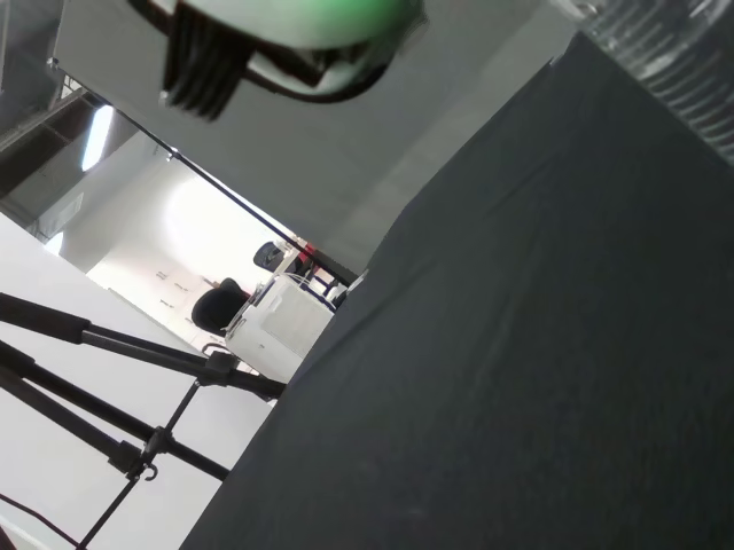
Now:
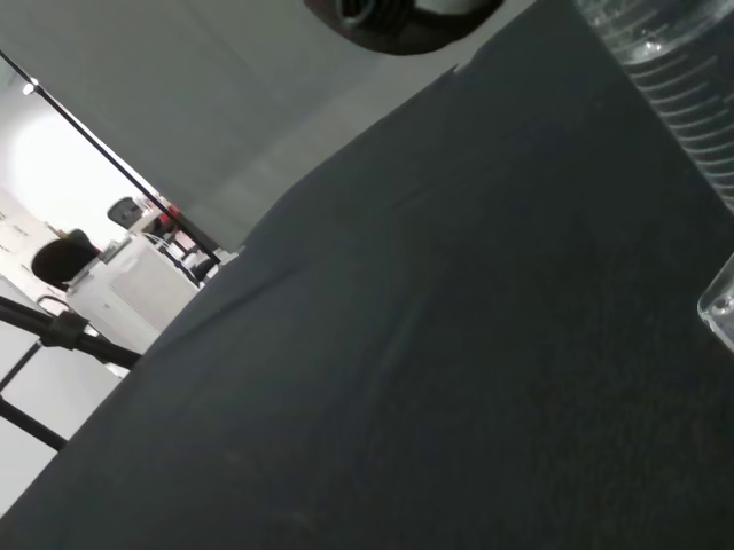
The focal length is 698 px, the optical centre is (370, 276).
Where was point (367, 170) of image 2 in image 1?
[473, 177]
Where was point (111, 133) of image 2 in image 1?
[244, 184]
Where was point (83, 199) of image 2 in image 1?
[230, 250]
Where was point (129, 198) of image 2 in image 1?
[270, 243]
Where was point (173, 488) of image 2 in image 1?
[316, 500]
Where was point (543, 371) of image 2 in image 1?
[635, 344]
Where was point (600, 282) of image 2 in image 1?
[689, 246]
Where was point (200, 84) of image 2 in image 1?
[316, 124]
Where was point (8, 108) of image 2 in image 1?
[156, 177]
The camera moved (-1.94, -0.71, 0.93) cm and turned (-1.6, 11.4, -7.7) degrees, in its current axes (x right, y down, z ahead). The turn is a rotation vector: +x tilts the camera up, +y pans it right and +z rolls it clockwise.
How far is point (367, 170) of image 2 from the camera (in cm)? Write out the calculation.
Same point in image 1: (473, 177)
Lens distortion: small
Without the rotation = (473, 177) rotated by (1.6, -11.4, 7.7) degrees = (347, 164)
Shift in x = 347 − 367 = -20 px
Pixels from centre = 347 − 370 = -23 px
Depth = (focal length × move right − pixels from centre × move ahead) ÷ shift = (698 × (-1.94) − (-23) × 0.93) ÷ (-20) = (-1354.12 − (-21.39)) ÷ (-20) = -1332.73 ÷ (-20) = 66.6 cm
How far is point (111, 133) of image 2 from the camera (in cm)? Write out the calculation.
Same point in image 1: (244, 184)
Lens distortion: small
Without the rotation = (244, 184) rotated by (1.6, -11.4, 7.7) degrees = (109, 131)
Shift in x = 109 − 111 = -2 px, too small to triangulate
Depth ≈ 239.7 cm
